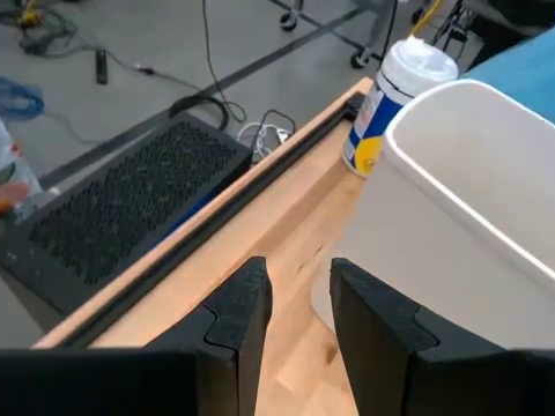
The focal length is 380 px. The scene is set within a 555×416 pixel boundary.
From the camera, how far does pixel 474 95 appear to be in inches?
14.36

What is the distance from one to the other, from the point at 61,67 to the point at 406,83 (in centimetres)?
199.5

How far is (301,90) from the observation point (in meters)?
2.242

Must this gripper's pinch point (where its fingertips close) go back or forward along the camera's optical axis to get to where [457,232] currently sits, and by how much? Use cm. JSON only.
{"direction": "forward", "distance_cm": 16.0}

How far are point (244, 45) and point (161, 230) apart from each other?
6.427 feet

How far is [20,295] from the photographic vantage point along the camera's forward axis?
2.391 ft

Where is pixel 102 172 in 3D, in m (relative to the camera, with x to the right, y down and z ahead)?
(-0.412, -0.083, 0.871)

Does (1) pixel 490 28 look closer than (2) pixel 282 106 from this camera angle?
Yes

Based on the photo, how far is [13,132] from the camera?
1600 millimetres

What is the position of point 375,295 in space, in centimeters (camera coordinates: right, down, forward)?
(2.1, 1.9, 8.0)

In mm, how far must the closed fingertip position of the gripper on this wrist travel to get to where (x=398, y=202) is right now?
210

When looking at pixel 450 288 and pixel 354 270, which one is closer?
pixel 354 270

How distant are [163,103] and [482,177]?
180.2cm

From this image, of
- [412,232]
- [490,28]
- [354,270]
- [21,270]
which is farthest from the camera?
[490,28]

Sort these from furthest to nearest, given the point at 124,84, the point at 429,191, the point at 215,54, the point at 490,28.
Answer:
the point at 215,54
the point at 124,84
the point at 490,28
the point at 429,191

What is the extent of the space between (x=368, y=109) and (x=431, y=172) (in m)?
0.238

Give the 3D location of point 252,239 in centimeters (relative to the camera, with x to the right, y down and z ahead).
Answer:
(-3.7, 4.7, 54.8)

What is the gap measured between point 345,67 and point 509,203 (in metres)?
2.317

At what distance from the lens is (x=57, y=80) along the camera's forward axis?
6.113 feet

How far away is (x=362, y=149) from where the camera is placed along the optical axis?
64.1cm

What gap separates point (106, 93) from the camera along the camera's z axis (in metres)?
1.885

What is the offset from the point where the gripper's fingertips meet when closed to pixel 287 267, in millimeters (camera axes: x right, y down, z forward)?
(6, 64, 421)

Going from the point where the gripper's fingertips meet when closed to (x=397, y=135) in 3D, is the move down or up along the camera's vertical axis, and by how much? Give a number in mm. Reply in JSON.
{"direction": "up", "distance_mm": 80}

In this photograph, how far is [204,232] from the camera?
1.744ft

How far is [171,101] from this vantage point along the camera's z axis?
6.397ft

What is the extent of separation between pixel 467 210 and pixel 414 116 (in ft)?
0.366

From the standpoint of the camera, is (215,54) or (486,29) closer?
(486,29)
